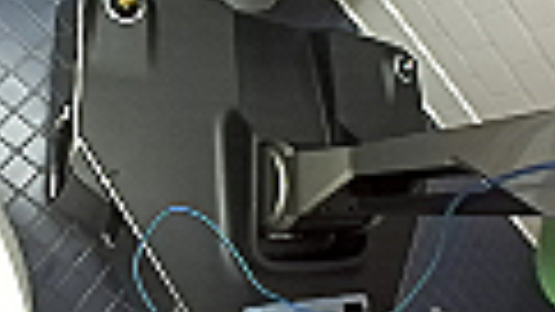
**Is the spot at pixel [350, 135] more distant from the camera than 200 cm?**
No

